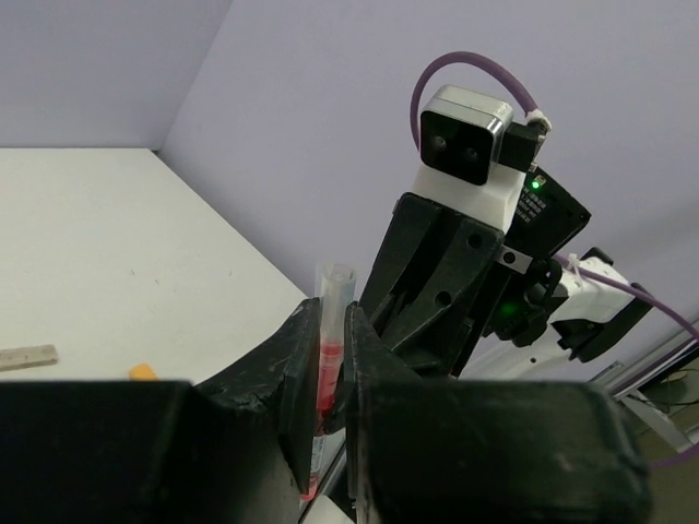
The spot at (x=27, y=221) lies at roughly 587 millimeters from the camera.
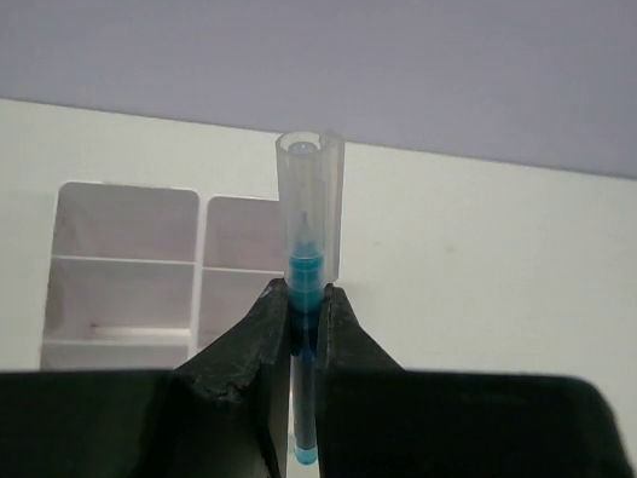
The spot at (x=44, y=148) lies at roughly 502 millimeters from the camera.
